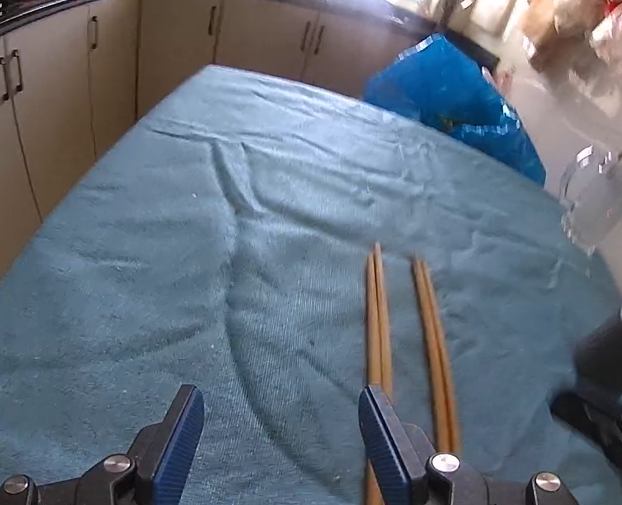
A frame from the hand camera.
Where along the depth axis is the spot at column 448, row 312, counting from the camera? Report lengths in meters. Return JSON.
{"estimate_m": 0.259}
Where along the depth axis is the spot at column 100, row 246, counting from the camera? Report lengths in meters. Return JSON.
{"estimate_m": 0.207}
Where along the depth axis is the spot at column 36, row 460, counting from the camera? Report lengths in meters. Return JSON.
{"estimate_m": 0.111}
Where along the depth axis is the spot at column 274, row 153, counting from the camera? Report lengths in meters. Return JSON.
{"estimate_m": 0.339}
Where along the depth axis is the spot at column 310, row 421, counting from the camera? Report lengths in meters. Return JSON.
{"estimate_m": 0.172}
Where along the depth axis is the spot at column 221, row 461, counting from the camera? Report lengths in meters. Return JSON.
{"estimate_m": 0.145}
